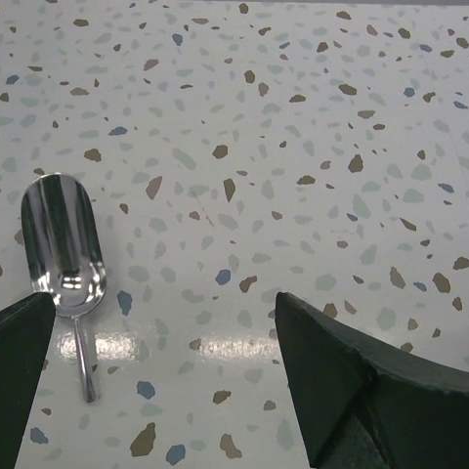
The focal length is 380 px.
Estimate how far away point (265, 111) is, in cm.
41.6
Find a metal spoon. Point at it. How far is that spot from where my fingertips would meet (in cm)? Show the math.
Where the fingertips would meet: at (163, 300), depth: about 14.8 cm
Metal spoon: at (65, 264), depth: about 29.4 cm
Ahead = object depth - fingertip depth = 29.4 - 14.8 = 14.6 cm
Right of the fingertips: about -8.3 cm
Down from the fingertips: about -0.4 cm
Straight-line distance = sqrt(ahead^2 + right^2 + down^2) = sqrt(14.6^2 + (-8.3)^2 + (-0.4)^2) = 16.8 cm
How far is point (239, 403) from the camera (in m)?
0.297
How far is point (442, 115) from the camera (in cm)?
41.9
